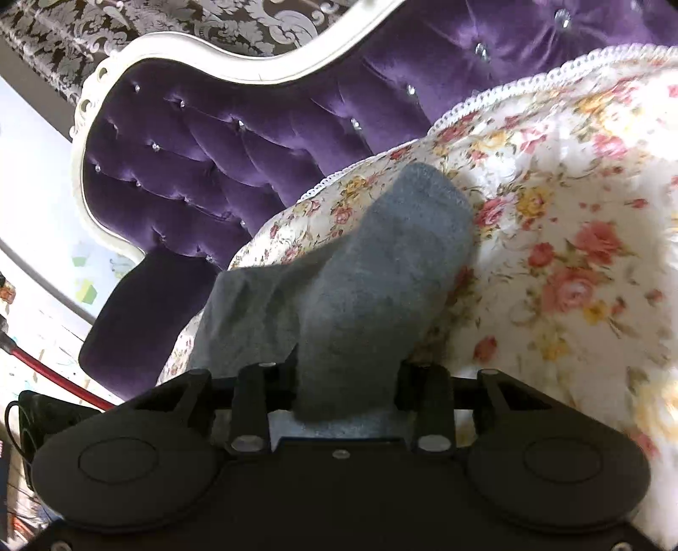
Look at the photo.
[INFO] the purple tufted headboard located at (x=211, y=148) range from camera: 47 centimeters
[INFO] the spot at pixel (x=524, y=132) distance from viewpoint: 18 centimeters
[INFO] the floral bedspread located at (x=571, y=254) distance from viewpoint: 11 centimeters
